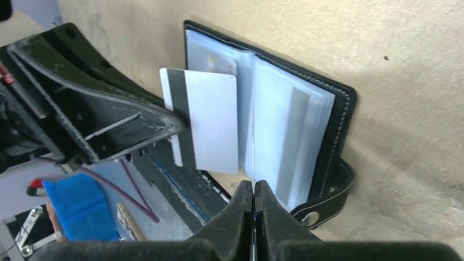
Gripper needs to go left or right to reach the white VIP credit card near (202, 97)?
Left
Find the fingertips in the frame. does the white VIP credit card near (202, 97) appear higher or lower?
Higher
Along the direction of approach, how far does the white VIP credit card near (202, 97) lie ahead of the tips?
~79 millimetres
